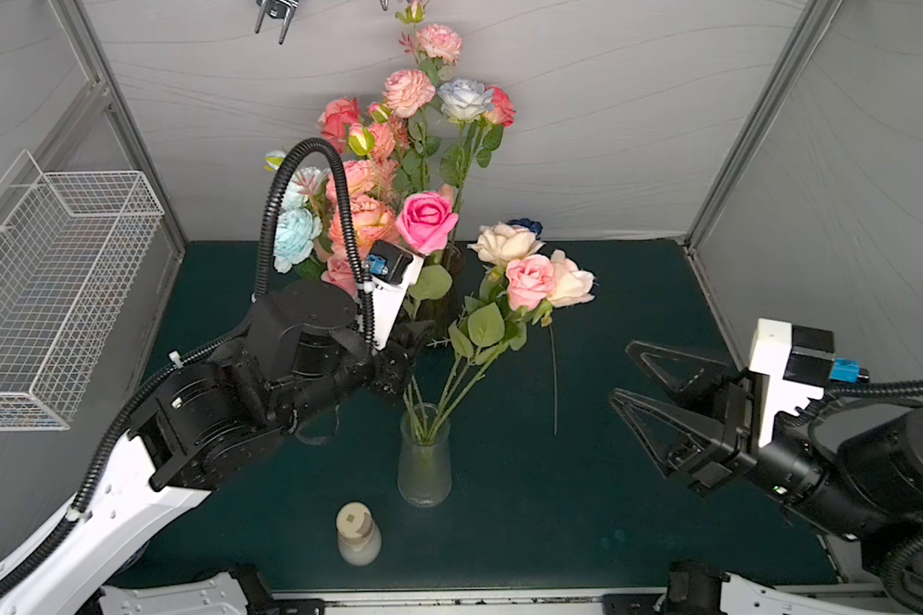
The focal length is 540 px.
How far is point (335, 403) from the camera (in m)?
0.448
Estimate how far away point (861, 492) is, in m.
0.377
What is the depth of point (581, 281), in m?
0.610
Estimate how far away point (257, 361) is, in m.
0.402
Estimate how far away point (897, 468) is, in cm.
35.2
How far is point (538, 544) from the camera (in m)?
0.826
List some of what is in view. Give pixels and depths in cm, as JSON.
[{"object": "pink white rose stem", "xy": [530, 277], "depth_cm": 59.1}, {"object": "small cream rose stem", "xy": [497, 244], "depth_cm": 65.2}, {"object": "pink carnation spray", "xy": [389, 133], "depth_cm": 80.2}, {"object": "clear ribbed glass vase", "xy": [424, 479], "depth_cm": 88.0}, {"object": "dark blue small flower", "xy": [523, 221], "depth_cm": 122.9}, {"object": "large cream rose stem", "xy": [572, 286], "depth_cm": 61.6}]
